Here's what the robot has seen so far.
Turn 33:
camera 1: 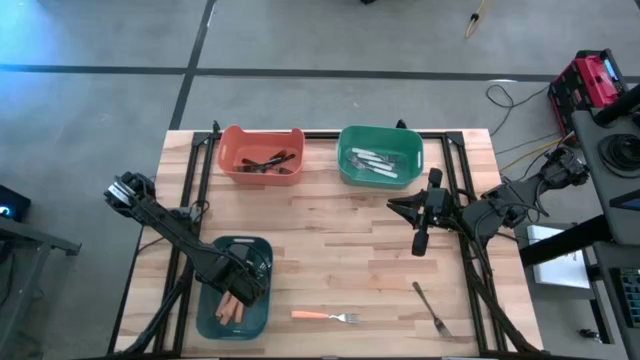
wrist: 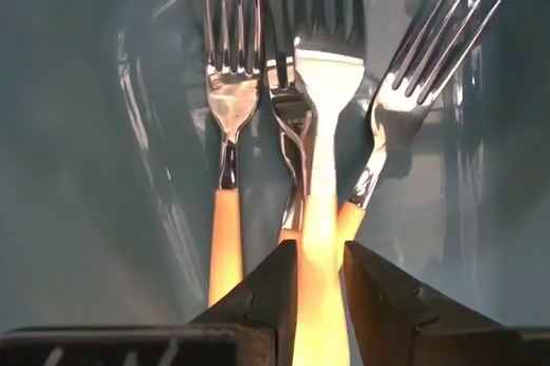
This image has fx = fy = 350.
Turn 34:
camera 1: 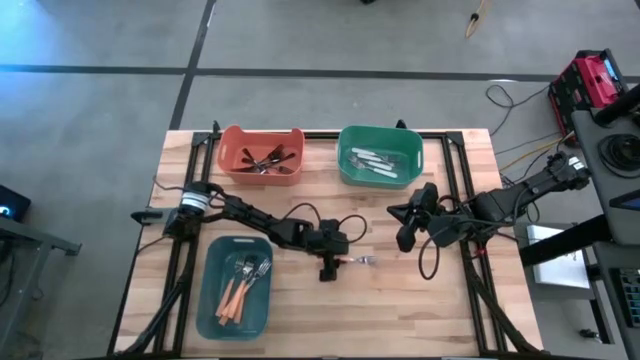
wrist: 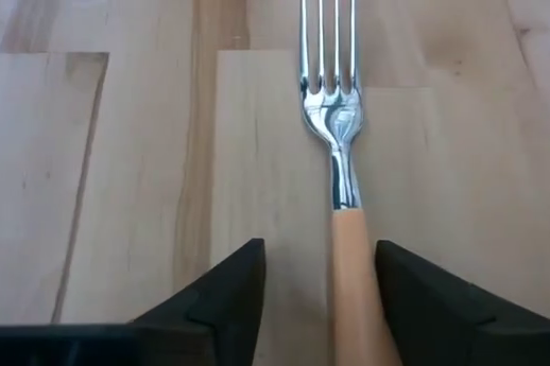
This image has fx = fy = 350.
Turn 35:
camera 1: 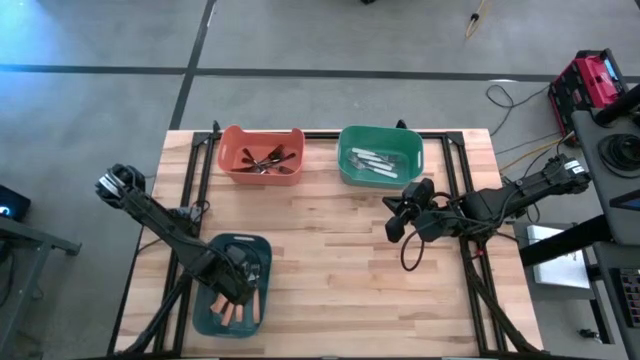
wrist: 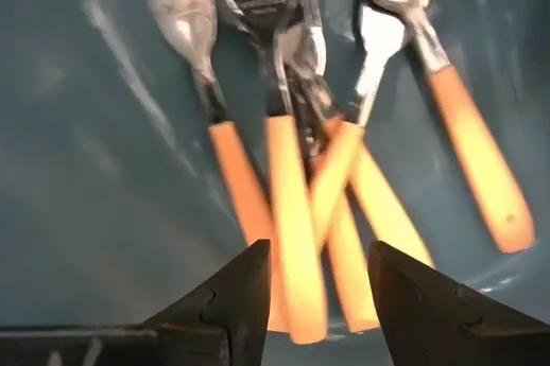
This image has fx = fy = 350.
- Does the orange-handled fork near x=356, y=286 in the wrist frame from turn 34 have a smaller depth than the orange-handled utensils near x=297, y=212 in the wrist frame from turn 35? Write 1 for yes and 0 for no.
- 1
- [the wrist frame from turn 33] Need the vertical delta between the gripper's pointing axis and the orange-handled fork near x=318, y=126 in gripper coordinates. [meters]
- 0.04 m up
